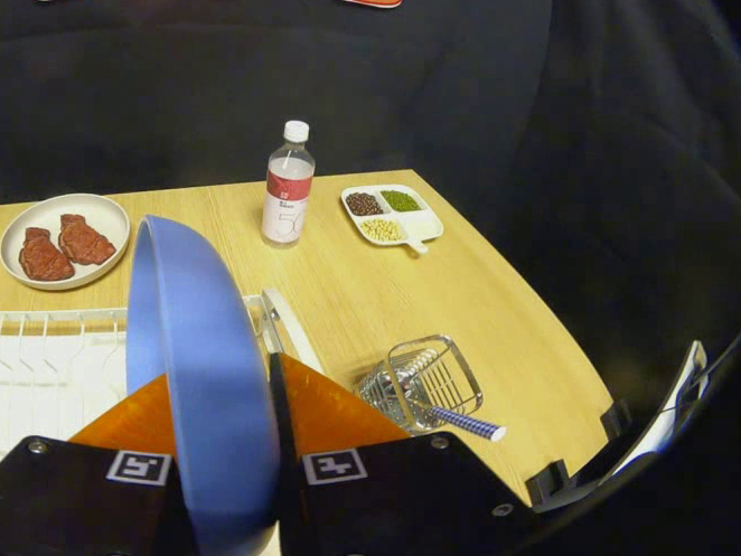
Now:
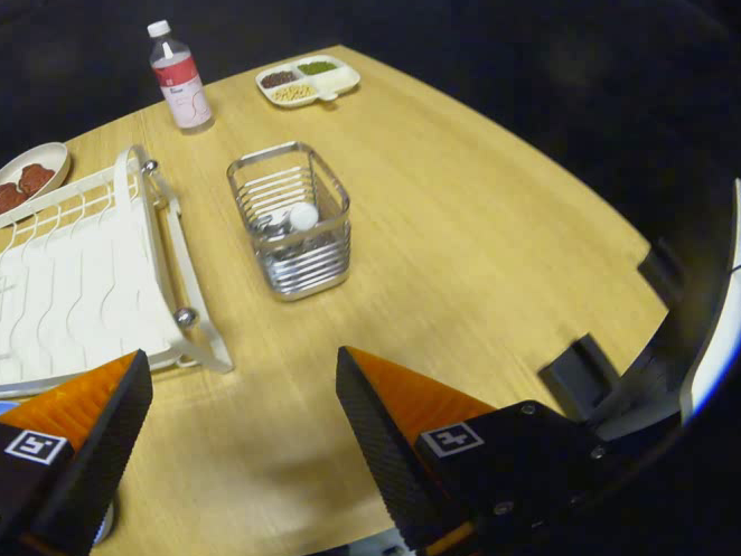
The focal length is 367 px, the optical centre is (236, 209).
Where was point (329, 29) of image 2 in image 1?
[401, 147]
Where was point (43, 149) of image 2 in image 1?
[91, 200]
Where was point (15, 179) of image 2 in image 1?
[50, 226]
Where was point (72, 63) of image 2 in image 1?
[146, 105]
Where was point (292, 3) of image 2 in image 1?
[385, 113]
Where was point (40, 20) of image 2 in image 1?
[130, 42]
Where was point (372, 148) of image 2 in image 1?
[449, 309]
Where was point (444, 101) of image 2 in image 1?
[504, 264]
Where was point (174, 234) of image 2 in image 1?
hidden
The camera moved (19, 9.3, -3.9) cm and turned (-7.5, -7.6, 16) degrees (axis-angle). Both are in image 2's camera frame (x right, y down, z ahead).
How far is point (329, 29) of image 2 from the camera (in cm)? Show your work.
Same point in image 1: (401, 147)
Lens distortion: too large to triangulate
Depth ≈ 70.4 cm
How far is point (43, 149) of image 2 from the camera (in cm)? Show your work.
Same point in image 1: (91, 200)
Lens distortion: too large to triangulate
Depth ≈ 60.8 cm
